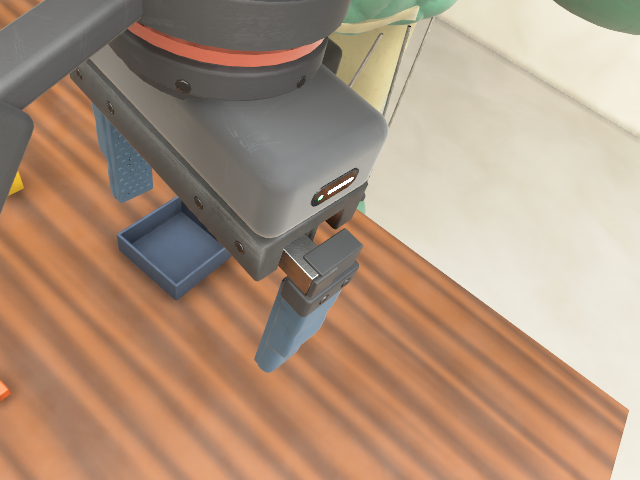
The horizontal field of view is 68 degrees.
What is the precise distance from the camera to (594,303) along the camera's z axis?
1606 millimetres

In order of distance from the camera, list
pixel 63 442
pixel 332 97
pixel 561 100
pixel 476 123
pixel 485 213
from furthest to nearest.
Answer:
1. pixel 561 100
2. pixel 476 123
3. pixel 485 213
4. pixel 63 442
5. pixel 332 97

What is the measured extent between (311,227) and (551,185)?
204.3 cm

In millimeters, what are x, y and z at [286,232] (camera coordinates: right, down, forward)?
(-10, -2, 140)

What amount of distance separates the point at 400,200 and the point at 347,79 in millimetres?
692

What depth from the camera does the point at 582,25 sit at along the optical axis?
223.2cm

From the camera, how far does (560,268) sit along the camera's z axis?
166.8 cm

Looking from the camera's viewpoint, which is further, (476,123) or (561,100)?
(561,100)

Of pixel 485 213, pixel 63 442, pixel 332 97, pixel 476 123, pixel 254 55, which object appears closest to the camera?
pixel 254 55

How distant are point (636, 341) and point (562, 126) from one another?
1114 millimetres

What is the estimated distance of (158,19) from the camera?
10.3cm

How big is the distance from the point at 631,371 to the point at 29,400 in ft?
5.39

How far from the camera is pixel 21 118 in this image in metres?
0.09

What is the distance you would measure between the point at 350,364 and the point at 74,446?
22.9cm

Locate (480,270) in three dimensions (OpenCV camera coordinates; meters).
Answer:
(0.529, 0.101, 1.573)

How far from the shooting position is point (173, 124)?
0.14 meters

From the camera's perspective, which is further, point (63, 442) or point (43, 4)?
point (63, 442)

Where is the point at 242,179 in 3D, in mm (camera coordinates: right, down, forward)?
(-20, -16, 123)

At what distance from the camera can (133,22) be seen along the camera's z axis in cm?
10.3

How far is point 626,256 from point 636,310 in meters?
0.25

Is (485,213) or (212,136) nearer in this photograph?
(212,136)

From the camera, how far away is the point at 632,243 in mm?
1845

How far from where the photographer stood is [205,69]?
0.12m
